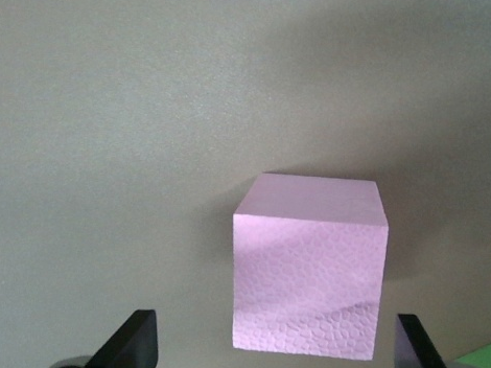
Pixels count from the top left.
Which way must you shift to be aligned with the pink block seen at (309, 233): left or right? right
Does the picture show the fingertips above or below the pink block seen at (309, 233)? below
